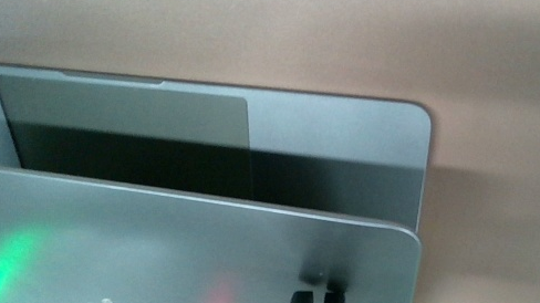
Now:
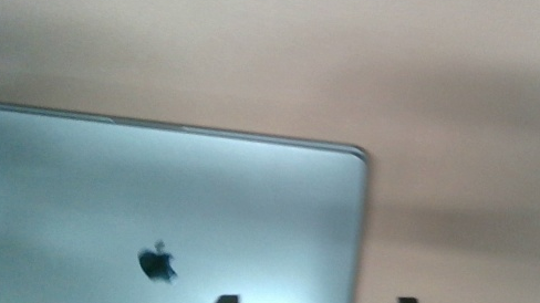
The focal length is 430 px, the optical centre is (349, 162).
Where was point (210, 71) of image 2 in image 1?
out of view
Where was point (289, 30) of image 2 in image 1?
out of view
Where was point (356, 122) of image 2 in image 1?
[413, 65]
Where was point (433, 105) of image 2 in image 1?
[536, 34]
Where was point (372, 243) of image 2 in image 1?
[433, 243]
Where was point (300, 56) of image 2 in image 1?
out of view
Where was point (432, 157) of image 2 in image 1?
[529, 118]
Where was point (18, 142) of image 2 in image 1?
out of view
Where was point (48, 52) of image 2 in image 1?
out of view
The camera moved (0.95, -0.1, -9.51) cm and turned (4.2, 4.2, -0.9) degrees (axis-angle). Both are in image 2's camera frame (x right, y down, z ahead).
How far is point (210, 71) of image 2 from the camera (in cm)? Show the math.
Same point in image 1: out of view, so can't triangulate
Depth ≈ 28.3 cm
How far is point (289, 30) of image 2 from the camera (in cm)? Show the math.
Same point in image 1: out of view, so can't triangulate
Depth ≈ 26.9 cm
